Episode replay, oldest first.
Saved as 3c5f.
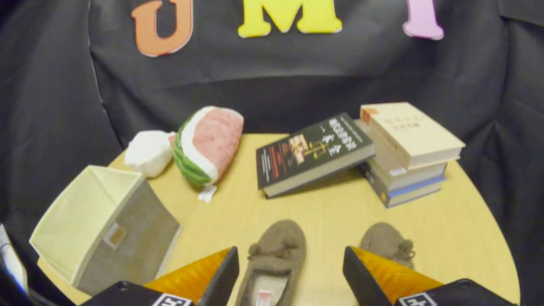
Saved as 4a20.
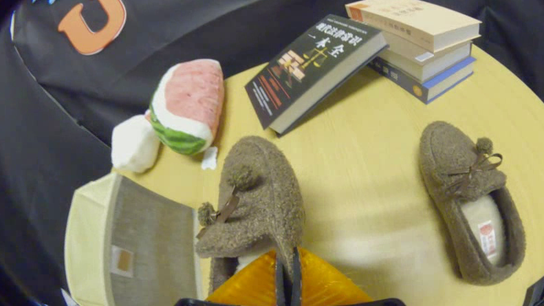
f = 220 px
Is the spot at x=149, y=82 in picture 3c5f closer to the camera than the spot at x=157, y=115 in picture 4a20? no
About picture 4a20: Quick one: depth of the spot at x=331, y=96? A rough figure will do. around 416 millimetres
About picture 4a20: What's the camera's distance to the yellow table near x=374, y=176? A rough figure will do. around 281 millimetres
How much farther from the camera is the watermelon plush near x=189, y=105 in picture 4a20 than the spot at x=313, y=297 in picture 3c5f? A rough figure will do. 136 millimetres
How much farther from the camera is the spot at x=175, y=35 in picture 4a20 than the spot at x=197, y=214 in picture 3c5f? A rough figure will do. 82 millimetres
